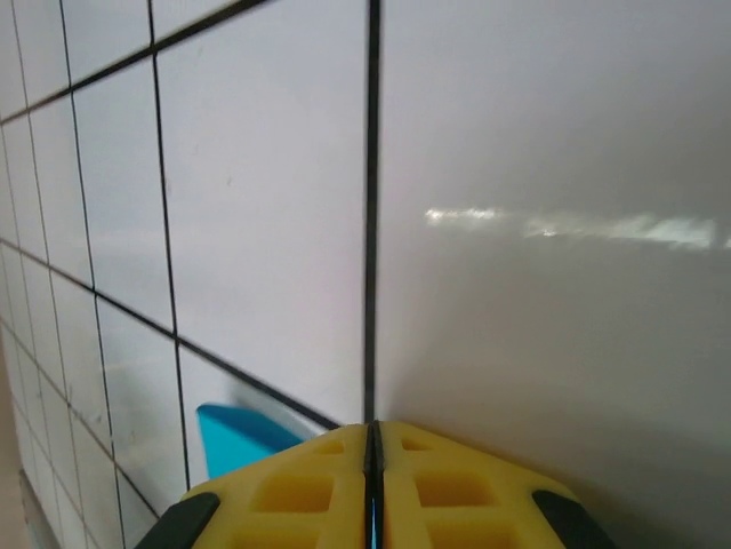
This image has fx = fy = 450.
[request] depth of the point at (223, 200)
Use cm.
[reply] about 13.0 centimeters
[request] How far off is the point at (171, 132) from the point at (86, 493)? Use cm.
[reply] about 30.5 centimeters
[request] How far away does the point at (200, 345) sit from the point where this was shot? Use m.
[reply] about 0.155 meters
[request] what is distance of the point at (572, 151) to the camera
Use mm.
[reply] about 62 millimeters
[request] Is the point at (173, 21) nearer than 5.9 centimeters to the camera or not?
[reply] no
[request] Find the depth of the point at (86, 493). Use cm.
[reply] about 32.5 centimeters
